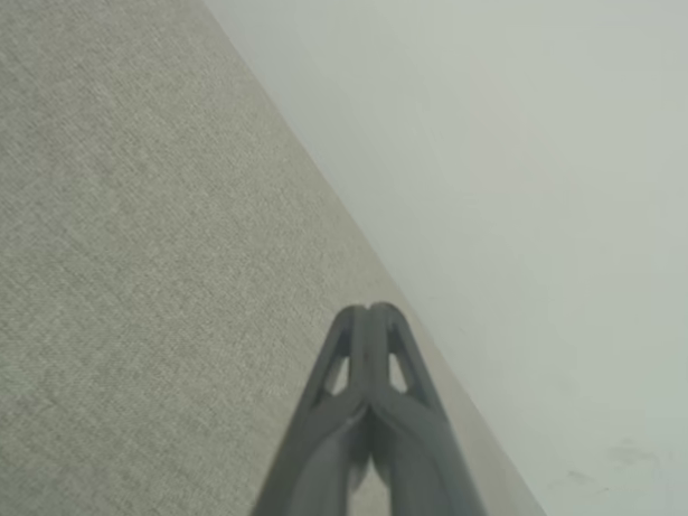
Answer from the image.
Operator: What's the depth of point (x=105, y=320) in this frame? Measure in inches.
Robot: 7.8 in
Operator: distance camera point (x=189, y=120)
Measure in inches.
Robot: 11.5 in
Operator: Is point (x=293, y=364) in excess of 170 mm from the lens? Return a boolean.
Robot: true
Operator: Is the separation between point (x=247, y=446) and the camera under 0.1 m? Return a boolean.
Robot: false
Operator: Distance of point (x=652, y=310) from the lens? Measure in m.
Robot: 0.667 m
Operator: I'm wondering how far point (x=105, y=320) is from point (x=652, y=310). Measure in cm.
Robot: 67.1 cm
